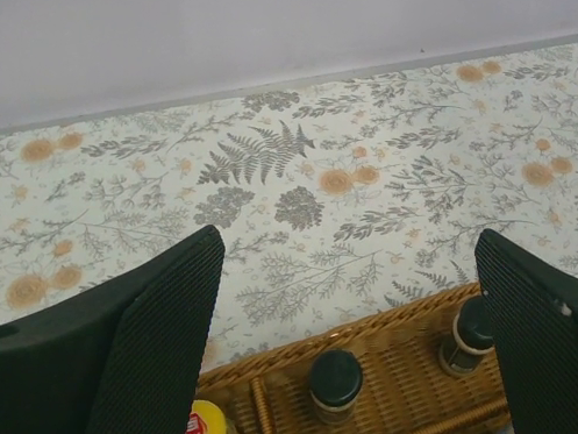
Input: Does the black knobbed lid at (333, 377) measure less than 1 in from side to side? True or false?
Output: false
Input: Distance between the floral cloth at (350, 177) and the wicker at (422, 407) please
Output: roughly 11.1 in
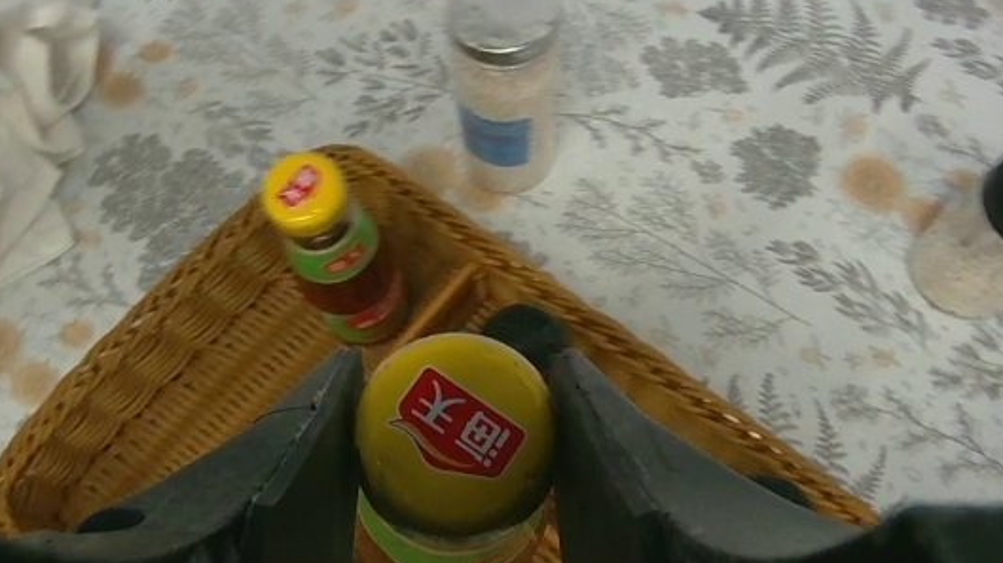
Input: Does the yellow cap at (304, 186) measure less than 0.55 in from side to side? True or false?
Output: false
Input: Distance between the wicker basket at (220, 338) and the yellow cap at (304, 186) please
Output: roughly 8.4 in
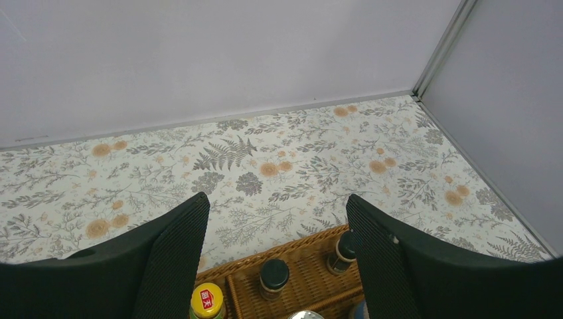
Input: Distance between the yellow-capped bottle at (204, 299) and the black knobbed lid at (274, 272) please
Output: roughly 5.1 in
